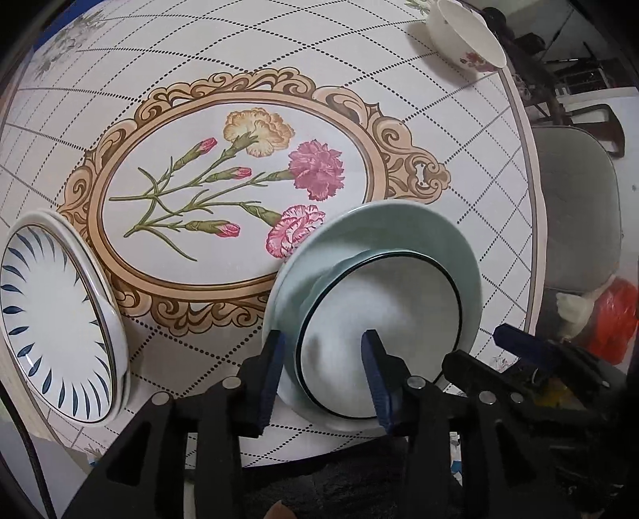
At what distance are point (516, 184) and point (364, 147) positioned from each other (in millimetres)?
223

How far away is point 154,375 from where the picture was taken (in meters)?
0.16

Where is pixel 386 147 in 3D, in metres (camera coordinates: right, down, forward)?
(0.053, -0.101, 0.175)

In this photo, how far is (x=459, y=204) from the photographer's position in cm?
20.2

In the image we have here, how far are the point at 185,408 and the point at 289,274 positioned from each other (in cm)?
7.1

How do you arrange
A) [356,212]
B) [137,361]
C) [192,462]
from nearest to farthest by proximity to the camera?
[356,212] < [137,361] < [192,462]

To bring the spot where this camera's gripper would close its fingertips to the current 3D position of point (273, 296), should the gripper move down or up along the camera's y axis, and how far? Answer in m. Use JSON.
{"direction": "up", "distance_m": 0.024}

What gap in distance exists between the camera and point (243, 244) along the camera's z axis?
163 mm

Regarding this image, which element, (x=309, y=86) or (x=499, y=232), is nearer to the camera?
(x=309, y=86)

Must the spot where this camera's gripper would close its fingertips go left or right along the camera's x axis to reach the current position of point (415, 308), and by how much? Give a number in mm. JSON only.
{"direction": "right", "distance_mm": 59}

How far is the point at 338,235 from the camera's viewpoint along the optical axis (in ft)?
0.39

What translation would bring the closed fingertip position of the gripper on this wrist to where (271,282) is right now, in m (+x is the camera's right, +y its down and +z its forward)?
(-0.034, -0.027, 0.041)

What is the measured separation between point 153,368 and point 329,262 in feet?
0.56

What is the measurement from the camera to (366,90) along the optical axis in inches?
6.39

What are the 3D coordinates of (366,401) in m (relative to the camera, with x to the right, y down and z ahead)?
(0.029, 0.082, 0.139)

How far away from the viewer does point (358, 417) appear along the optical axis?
133mm

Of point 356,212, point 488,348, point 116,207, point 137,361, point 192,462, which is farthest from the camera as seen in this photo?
point 488,348

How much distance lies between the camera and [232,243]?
161 millimetres

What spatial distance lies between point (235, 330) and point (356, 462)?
197 mm

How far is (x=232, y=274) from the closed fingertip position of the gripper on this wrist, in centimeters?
7.8

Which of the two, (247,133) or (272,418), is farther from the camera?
(272,418)

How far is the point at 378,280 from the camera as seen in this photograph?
0.14m

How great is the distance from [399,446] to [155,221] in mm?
327

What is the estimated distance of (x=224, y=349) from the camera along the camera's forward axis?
171 millimetres

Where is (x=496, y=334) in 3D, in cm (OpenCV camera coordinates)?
(12.7, 4.5, 14.0)

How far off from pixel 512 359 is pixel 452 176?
294 mm

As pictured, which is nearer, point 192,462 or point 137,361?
point 137,361
